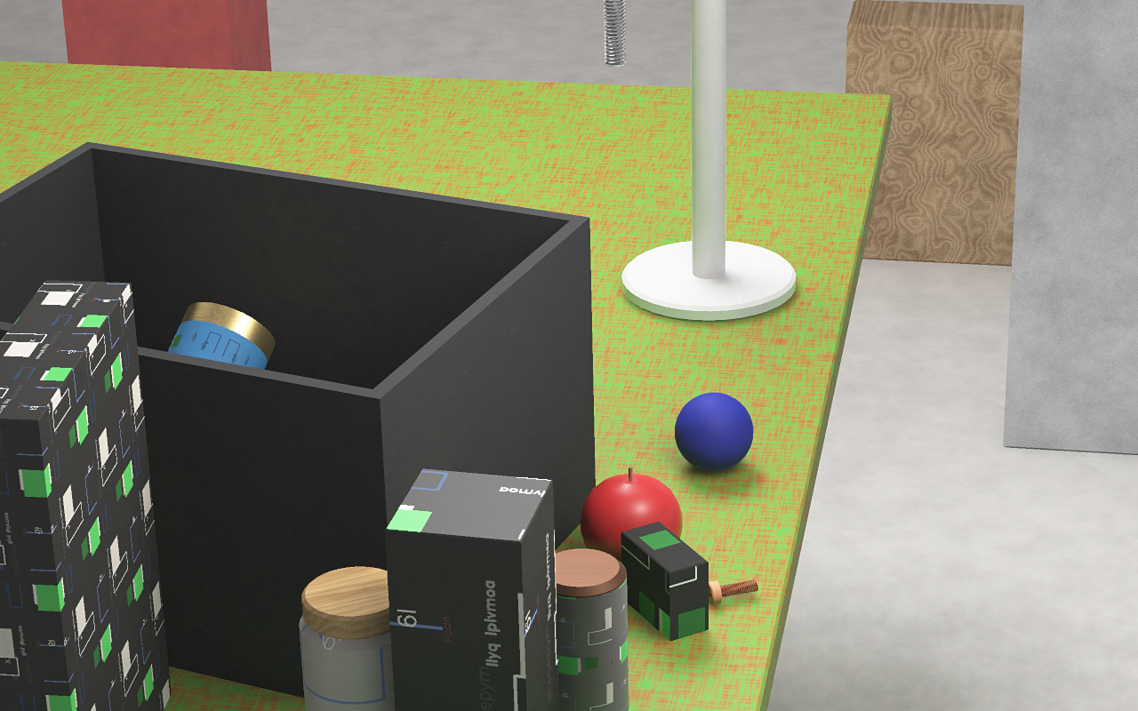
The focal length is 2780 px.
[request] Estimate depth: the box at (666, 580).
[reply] approx. 1.8 metres
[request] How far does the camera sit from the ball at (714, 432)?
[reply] approx. 2.0 metres
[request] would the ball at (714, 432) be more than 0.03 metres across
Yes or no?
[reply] yes
